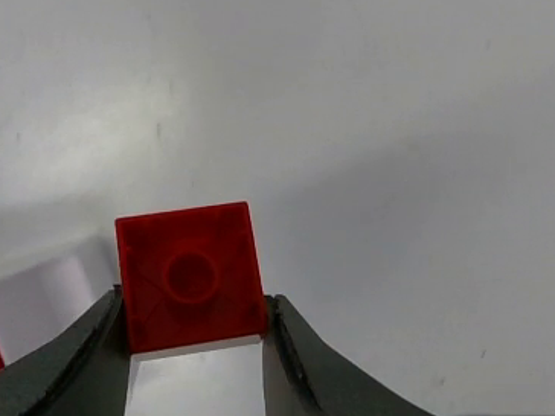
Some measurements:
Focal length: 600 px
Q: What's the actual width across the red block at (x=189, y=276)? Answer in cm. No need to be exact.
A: 3cm
